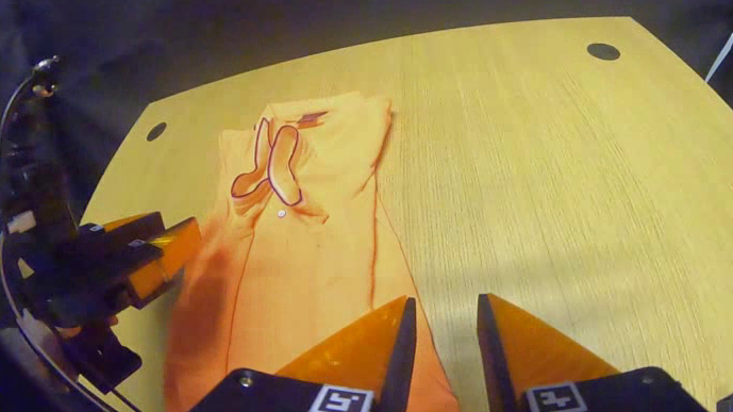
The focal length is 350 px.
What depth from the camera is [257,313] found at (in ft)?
0.946

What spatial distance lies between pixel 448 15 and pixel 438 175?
38.3 centimetres

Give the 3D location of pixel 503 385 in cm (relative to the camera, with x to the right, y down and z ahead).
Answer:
(3.5, 6.2, 8.1)

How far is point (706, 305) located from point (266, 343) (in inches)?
14.34

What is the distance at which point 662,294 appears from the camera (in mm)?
182

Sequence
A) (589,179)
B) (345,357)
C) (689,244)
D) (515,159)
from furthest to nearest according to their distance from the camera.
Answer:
(515,159) > (589,179) > (689,244) > (345,357)

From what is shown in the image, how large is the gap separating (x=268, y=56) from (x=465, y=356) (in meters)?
0.658

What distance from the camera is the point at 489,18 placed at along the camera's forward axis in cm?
48.8

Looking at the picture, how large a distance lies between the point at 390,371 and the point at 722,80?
89.2 cm

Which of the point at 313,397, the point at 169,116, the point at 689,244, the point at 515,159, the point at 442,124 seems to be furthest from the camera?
the point at 169,116

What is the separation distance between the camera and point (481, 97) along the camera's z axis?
1.256 ft

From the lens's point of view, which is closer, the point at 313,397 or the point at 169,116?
the point at 313,397

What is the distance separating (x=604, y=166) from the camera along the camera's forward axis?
26.6cm

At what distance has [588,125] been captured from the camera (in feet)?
0.990

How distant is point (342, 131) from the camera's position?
0.389 m

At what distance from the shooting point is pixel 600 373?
0.074 m

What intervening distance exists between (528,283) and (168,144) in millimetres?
611

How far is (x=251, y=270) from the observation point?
31.8 centimetres

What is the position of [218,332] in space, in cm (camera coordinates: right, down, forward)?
(-14.7, 13.9, 28.5)

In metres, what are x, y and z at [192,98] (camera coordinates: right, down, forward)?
(-0.399, -0.241, 0.648)

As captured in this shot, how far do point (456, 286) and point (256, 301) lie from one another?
179 mm

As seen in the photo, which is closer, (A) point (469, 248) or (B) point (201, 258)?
(A) point (469, 248)
